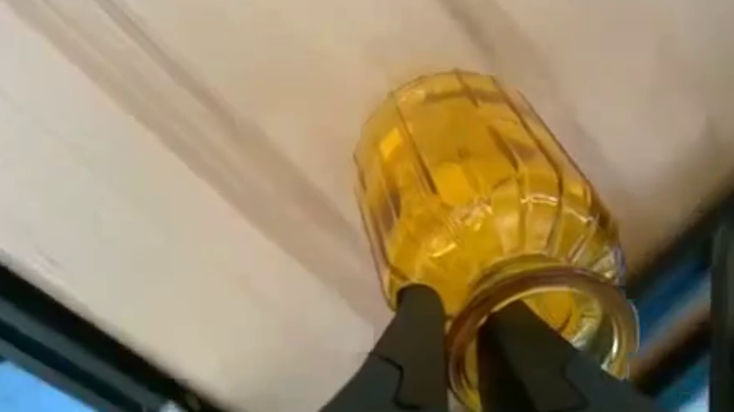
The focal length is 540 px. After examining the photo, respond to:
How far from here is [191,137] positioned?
7.69 inches

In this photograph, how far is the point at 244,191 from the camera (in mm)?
203

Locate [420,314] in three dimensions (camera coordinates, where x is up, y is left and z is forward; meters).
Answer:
(-0.018, -0.009, 0.088)

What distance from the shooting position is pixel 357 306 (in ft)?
0.73

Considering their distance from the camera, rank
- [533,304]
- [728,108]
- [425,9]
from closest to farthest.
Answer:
[533,304]
[425,9]
[728,108]

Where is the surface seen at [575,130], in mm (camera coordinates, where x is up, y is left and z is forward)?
(30, -82, 206)

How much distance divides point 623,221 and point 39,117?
0.733ft

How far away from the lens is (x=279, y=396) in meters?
0.23

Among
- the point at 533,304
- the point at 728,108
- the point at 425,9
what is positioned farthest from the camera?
the point at 728,108

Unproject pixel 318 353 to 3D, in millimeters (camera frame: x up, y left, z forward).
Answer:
(-62, 20, 227)

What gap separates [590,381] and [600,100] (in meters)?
0.16

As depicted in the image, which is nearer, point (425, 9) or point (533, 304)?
point (533, 304)

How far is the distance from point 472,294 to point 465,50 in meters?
0.12

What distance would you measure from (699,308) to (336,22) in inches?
7.71

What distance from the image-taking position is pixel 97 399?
0.743 feet

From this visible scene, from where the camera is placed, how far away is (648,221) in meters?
0.22

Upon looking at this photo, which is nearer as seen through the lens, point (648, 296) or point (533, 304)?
point (533, 304)

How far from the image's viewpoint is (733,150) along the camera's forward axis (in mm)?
214

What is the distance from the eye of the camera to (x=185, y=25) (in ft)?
0.60

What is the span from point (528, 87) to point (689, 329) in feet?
0.45

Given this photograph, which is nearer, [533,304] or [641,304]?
[533,304]

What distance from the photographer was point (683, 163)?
0.21 m

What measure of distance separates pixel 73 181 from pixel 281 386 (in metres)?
0.11
